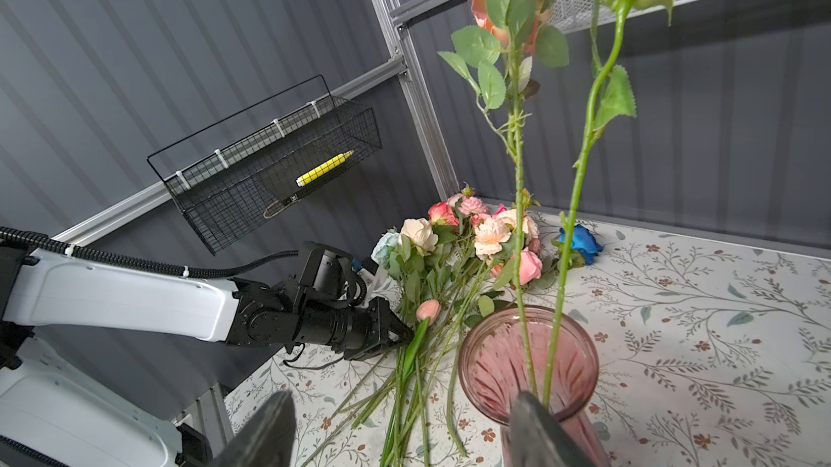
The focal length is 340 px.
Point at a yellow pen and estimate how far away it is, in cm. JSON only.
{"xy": [340, 157], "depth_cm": 63.9}
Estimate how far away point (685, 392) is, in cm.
38.1
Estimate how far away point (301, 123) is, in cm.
72.3
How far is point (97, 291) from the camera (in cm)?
31.8
